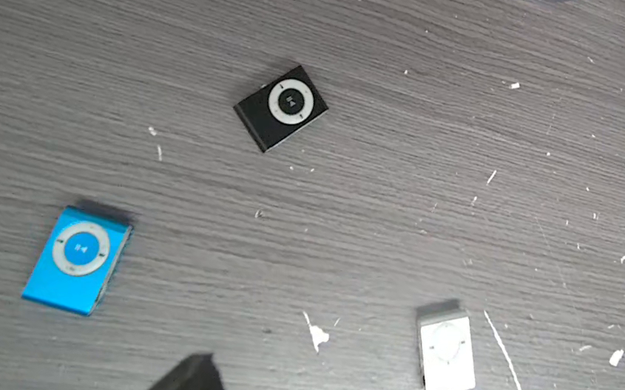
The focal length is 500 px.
Tell me if the surface at (139, 27) is nearer to the camera than 0.1 m.
[A] Yes
[B] No
B
Find the depth of the surface at (587, 183).
[A] 0.295 m
[B] 0.177 m
A
Is the separation between the surface at (340, 111) and the camera under 0.14 m?
[A] No
[B] Yes
A
depth of the surface at (348, 317)
[A] 0.289 m
[B] 0.148 m
[C] 0.075 m
A
In this picture, how far from the camera is the surface at (624, 210)?
[A] 0.296 m
[B] 0.168 m
[C] 0.054 m
[D] 0.095 m
A
